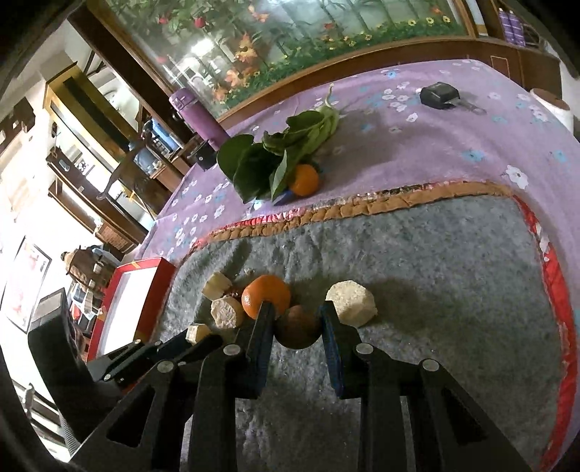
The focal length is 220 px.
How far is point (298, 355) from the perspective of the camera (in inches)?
5.45

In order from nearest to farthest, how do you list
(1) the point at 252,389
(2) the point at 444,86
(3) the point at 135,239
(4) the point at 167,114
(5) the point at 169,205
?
(1) the point at 252,389, (2) the point at 444,86, (5) the point at 169,205, (4) the point at 167,114, (3) the point at 135,239

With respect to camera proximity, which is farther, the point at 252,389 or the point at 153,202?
the point at 153,202

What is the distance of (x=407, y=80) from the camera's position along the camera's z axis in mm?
289

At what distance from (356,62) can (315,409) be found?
1.270 m

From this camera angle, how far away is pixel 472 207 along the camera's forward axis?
0.118 metres

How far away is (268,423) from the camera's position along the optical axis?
0.117 m

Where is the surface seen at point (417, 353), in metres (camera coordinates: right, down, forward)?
(0.068, 0.058, 0.102)

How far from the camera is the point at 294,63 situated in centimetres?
91.3

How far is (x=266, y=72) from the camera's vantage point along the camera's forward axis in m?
0.979

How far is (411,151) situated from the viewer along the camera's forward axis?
7.61 inches

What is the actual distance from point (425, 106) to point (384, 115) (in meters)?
0.064

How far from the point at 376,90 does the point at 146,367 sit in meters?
0.517

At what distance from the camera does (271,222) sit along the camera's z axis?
22.3cm

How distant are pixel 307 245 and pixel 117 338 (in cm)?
38.2

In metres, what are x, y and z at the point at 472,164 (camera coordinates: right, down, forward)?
(0.161, -0.078, 0.146)

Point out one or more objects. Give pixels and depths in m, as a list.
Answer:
- pale hexagonal chunk [352,303]: 0.123 m
- brown round fruit [297,329]: 0.103 m

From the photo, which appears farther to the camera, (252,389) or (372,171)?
(372,171)
